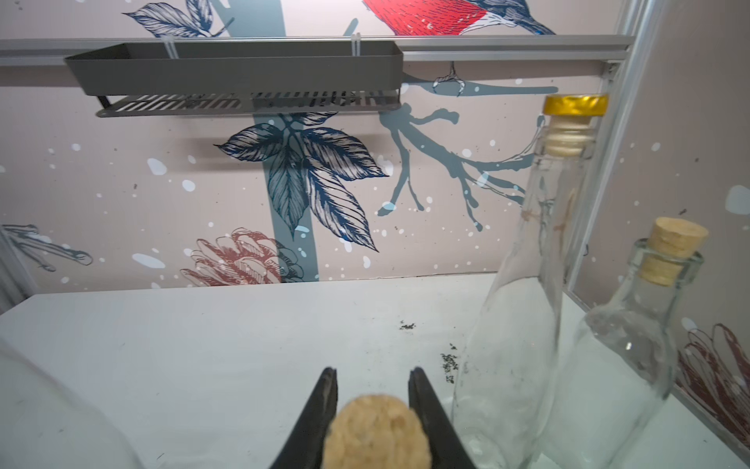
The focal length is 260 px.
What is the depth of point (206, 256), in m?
0.583
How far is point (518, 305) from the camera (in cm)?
18.2
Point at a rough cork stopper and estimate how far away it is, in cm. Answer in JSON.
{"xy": [376, 437], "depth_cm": 6.6}
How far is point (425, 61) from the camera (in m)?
0.423
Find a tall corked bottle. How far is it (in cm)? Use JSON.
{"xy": [615, 380], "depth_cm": 18.2}
